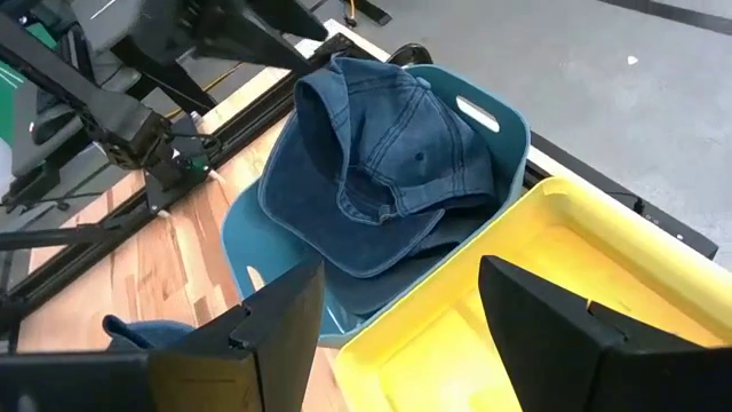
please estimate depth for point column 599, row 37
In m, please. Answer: 1.577 meters from the camera.
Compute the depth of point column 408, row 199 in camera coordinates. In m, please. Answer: It's 0.359 meters away.
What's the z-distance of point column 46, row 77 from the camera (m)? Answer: Depth: 0.442 meters.
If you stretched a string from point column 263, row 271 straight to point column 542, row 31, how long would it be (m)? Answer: 1.867 meters
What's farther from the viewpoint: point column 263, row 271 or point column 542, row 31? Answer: Point column 542, row 31 lies farther out.
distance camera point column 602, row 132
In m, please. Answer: Looks like 1.339 meters.
